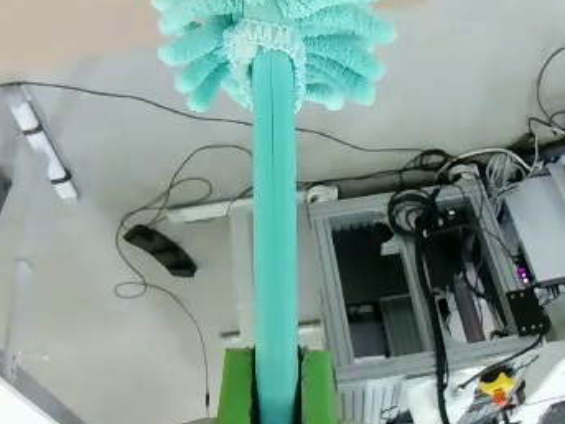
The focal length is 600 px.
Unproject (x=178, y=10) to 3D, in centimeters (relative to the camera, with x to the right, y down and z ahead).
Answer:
(-2.4, -4.7, 13.4)

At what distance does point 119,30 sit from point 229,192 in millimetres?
1495

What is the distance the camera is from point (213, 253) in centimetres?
226.3

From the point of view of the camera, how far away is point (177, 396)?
3364mm

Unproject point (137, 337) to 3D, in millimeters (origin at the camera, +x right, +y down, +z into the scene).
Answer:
(-685, 594, 2735)

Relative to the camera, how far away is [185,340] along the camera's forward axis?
2.798 metres

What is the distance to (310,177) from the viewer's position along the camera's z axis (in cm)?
196.9

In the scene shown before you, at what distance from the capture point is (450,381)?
5.099 ft

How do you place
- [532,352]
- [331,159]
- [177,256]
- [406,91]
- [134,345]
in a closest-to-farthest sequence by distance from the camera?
[532,352]
[406,91]
[331,159]
[177,256]
[134,345]

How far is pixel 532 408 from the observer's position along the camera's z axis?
1736mm

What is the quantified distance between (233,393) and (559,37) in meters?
1.788

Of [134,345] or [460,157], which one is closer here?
[460,157]

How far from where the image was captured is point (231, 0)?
13.3 cm

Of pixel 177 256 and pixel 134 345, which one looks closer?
pixel 177 256

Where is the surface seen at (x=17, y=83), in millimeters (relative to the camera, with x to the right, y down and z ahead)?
(-744, -363, 1543)

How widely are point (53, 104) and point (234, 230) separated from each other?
72.1 cm

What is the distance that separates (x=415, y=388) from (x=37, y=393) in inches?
98.87

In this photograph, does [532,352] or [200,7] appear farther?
[532,352]

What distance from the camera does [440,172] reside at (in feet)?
6.469

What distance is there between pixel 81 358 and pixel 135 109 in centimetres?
170.5

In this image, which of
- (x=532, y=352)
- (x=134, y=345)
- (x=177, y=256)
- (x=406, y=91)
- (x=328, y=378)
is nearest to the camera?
(x=328, y=378)

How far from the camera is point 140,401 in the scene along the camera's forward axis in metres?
3.405

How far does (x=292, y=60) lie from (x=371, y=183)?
191.2cm
